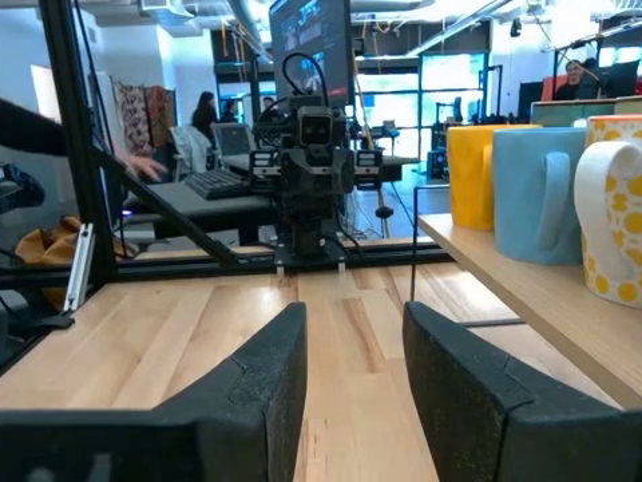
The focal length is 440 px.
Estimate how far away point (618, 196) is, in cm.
22.5
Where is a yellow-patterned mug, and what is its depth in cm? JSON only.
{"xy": [630, 172], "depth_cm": 21.9}
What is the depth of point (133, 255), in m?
0.89
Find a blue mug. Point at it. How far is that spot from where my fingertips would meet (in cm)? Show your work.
Where the fingertips would meet: at (359, 320), depth ≈ 10.9 cm
Blue mug: at (538, 153), depth ≈ 29.6 cm
Forward = object depth - fingertip depth = 29.6 - 10.9 = 18.7 cm
Right of the fingertips ≈ 14.1 cm
Down from the fingertips ≈ -8.2 cm
Total distance = √(forward² + right² + down²) = √(18.7² + 14.1² + (-8.2)²) = 24.8 cm
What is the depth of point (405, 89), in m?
5.21
